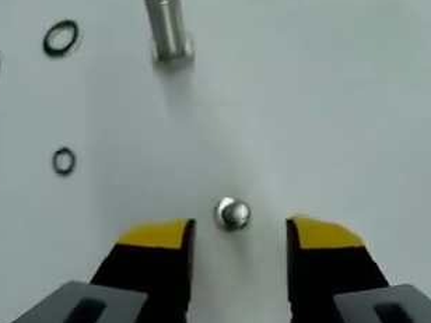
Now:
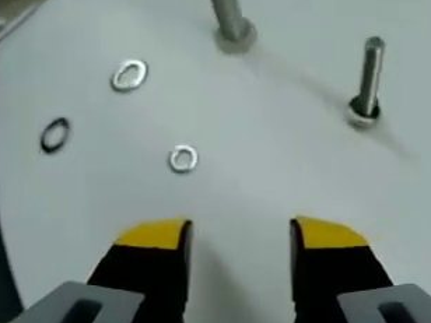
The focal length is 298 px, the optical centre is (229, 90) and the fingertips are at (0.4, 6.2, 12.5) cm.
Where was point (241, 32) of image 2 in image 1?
[176, 51]
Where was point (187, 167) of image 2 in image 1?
[67, 169]
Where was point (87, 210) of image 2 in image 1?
out of view
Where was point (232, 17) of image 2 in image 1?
[171, 35]
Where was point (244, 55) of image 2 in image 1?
[171, 74]
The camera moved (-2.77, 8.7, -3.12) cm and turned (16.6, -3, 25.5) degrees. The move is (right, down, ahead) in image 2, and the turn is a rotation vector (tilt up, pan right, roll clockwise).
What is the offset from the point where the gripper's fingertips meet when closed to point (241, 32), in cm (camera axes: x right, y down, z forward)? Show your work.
In image 1: (176, 51)
Lens distortion: small
With the camera's turn undone = (176, 51) rotated by (-16.6, 3, -25.5) degrees = (198, 159)
Disparity in y = 159 − 32 = 127 px
Pixels from centre = 159 − 90 = 69 px
Depth = (focal length × move down − pixels from centre × move ahead) / disparity = (298 × 8.7 − 69 × (-3.12)) / 127 = (2592.6 − (-215.28)) / 127 = 2807.88 / 127 = 22.1 cm
Right of the camera = (x − centre x) × depth / focal length = (241 − 229) × 22.1 / 298 = 0.9 cm
Down from the camera = (y − centre y) × depth / focal length = (32 − 90) × 22.1 / 298 = -4.3 cm
Offset = (right, down, depth) − fingertips = (0.9, -4.3, 22.1) − (0.4, 6.2, 12.5) = (0.5, -10.5, 9.6) cm
Between the fingers? no
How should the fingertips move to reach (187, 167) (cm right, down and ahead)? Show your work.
In image 1: (67, 169)
Lens distortion: too large to triangulate
Depth ≈ 17.0 cm
Right of the camera ≈ -2.5 cm
Down from the camera ≈ 4.6 cm
Offset = (right, down, depth) − fingertips = (-2.5, 4.6, 17.0) − (0.4, 6.2, 12.5) = (-2.9, -1.6, 4.5) cm
Between the fingers? no
